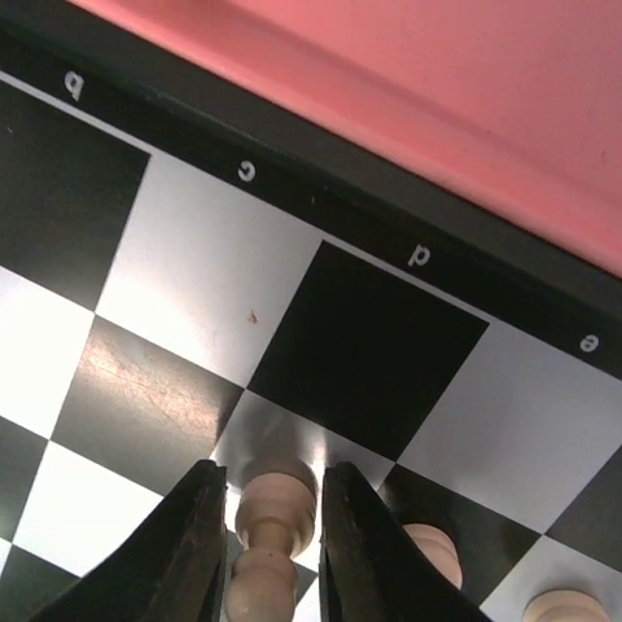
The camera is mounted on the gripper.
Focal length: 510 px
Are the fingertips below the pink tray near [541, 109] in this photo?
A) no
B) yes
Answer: B) yes
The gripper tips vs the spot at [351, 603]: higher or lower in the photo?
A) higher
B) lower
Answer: A) higher
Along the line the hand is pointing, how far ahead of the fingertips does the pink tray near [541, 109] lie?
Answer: 0.022 m.
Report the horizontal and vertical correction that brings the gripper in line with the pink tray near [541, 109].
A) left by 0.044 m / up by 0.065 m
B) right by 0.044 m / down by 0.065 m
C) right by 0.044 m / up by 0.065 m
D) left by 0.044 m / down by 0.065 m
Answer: C) right by 0.044 m / up by 0.065 m
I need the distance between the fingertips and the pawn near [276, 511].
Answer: 0.004 m.
